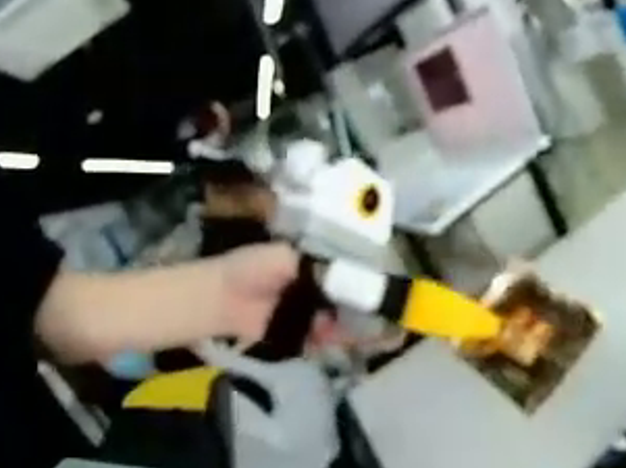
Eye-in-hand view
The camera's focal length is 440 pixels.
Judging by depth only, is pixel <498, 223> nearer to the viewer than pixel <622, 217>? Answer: Nope.
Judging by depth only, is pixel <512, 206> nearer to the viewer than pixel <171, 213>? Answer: Yep.
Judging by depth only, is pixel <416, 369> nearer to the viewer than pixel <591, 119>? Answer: Yep.
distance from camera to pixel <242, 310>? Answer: 0.32 meters.
